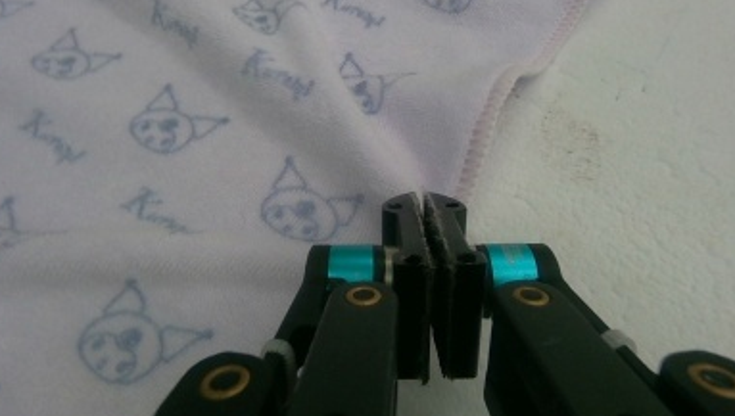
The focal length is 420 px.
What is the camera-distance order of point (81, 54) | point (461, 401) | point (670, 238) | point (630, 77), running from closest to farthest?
1. point (461, 401)
2. point (670, 238)
3. point (630, 77)
4. point (81, 54)

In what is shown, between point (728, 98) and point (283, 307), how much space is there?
6.18 inches

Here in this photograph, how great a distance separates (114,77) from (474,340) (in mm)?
155

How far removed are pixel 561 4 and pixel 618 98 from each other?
0.05 m

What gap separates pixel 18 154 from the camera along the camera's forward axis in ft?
0.44

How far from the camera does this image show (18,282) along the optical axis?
0.337ft

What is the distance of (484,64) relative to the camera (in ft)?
0.48

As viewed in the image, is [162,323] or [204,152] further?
[204,152]

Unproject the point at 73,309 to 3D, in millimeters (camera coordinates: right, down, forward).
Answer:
(-70, 24, 100)

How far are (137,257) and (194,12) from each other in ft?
0.35

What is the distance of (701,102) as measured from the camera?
0.14m

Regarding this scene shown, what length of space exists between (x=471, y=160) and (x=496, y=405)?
63 mm

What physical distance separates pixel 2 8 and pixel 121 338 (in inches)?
6.85

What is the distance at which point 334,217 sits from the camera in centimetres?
10.8

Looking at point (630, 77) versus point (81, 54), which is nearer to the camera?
point (630, 77)

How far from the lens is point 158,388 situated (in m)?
0.09

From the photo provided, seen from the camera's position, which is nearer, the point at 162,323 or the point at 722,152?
the point at 162,323

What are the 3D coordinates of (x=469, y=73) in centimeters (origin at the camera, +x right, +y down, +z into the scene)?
(3.4, -4.4, 13.7)

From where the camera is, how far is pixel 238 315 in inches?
3.79

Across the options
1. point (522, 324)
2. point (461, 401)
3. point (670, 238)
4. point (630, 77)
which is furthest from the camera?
point (630, 77)

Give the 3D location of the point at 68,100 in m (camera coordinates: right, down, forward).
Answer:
(-0.105, -0.038, 0.148)

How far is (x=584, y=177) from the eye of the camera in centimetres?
12.4

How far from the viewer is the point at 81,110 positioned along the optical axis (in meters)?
0.14
